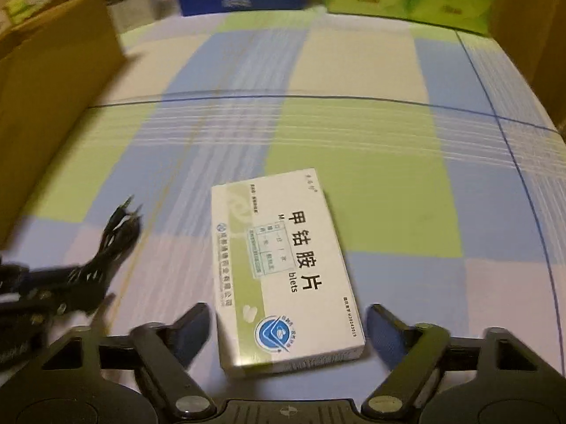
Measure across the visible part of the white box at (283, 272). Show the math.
True span: about 6.3 cm
Endpoints: (214, 284), (343, 262)
Apparent span = sqrt((343 - 214)^2 + (284 - 262)^2) = 131 px
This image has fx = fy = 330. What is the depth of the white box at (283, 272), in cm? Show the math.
Depth = focal length * true span / apparent span = 330 * 6.3 / 131 = 15.9 cm
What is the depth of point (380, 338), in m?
0.114
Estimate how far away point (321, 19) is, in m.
0.423
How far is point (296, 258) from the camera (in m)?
0.158
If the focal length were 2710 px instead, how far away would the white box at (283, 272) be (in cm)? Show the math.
Depth = focal length * true span / apparent span = 2710 * 6.3 / 131 = 130.3 cm
